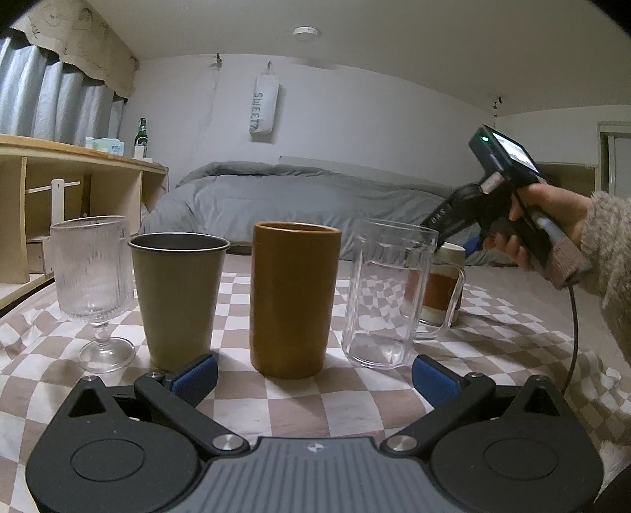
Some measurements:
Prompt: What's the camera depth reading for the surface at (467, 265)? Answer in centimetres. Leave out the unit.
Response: 120.7

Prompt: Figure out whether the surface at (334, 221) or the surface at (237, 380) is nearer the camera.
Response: surface at (237, 380)

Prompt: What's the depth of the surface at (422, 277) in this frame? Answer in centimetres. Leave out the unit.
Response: 24.7

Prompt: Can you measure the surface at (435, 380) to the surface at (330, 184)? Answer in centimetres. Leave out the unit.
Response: 126.4

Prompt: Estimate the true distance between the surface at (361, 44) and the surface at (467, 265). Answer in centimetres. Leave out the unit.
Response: 115.7

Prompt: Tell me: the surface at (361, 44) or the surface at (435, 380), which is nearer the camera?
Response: surface at (435, 380)

